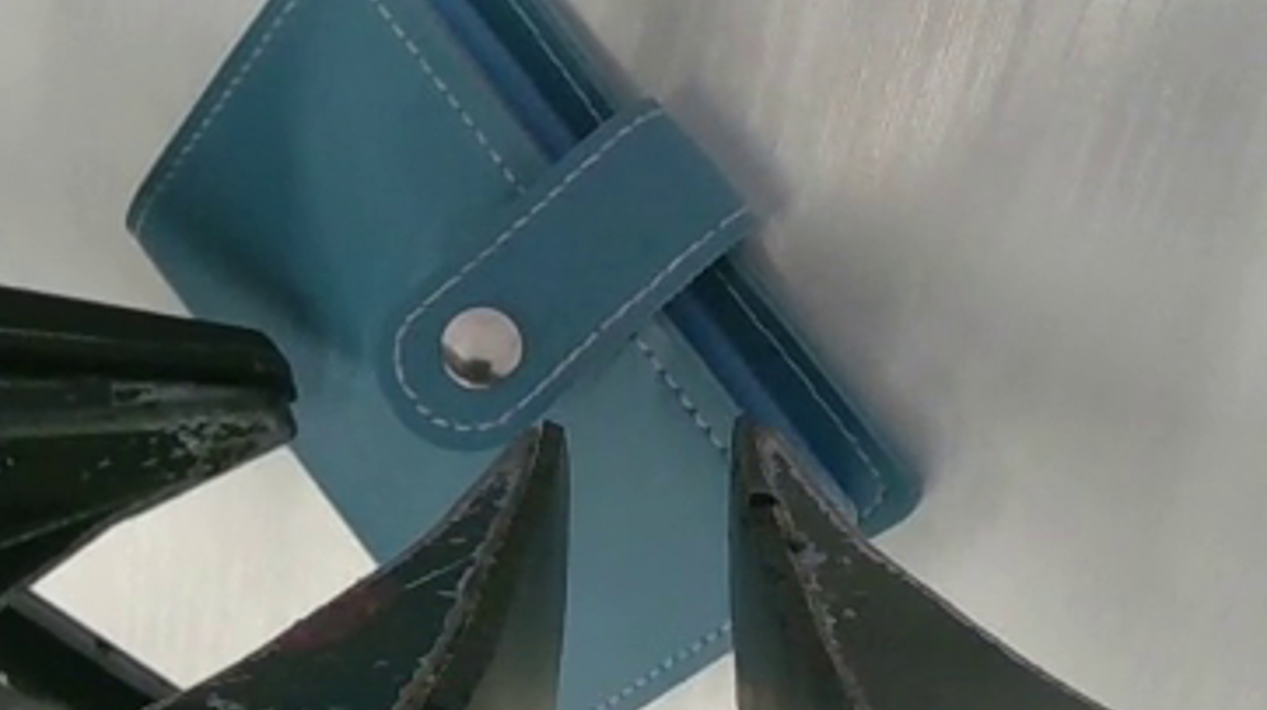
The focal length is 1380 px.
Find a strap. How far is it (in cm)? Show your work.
Position in the image: (631, 215)
Endpoints: (399, 416), (698, 152)
Span in pixels = √((698 − 399)² + (416 − 152)²) = 399 px
Real span ≈ 4.7 cm
Distance = focal length × real span / span in pixels = 1380 × 4.7 / 399 = 16.3 cm
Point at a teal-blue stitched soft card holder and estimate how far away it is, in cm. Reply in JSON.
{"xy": [477, 239], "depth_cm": 16.7}
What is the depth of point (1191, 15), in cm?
14.8
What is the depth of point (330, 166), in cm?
18.7
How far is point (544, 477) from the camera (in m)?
0.127
